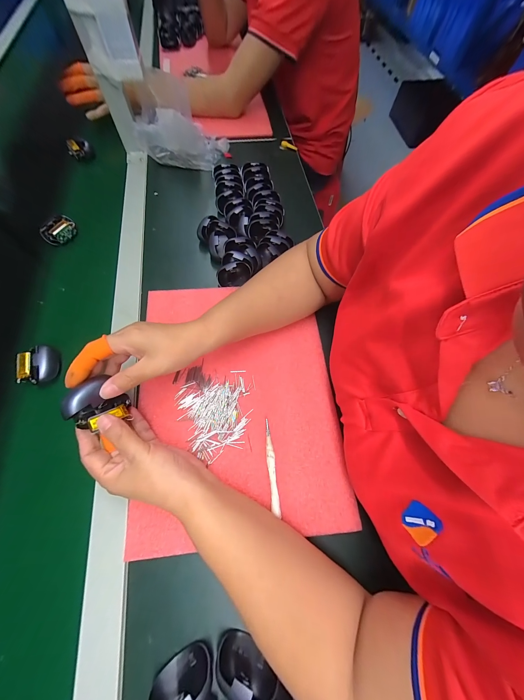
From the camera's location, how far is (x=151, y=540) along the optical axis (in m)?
0.273

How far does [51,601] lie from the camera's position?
381 mm

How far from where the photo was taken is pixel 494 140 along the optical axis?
148 mm

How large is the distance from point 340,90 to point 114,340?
35.69 inches

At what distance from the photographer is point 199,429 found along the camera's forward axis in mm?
319

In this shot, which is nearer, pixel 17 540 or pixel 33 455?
pixel 17 540

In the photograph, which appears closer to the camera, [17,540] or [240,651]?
[240,651]

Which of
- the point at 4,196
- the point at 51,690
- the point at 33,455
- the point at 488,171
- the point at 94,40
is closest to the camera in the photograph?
the point at 488,171

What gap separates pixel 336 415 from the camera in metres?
0.337

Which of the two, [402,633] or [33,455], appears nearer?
[402,633]

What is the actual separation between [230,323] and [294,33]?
693 millimetres

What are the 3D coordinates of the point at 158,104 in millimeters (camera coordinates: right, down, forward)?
(-218, -513, 501)

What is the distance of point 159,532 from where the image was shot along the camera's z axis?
0.276 metres

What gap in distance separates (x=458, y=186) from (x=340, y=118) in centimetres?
81.9

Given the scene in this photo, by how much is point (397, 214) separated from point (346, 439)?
0.211m

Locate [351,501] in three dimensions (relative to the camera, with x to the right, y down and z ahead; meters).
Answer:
(0.105, 0.179, 0.299)

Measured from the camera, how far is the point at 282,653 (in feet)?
0.666

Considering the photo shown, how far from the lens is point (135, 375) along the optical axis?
0.256 m

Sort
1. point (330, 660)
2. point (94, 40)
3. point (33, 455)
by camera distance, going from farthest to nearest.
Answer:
1. point (33, 455)
2. point (94, 40)
3. point (330, 660)

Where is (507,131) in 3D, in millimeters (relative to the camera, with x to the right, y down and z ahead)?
(142, -127, 143)

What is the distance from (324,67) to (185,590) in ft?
3.472

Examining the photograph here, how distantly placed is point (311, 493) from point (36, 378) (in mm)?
387

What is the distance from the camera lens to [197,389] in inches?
13.36
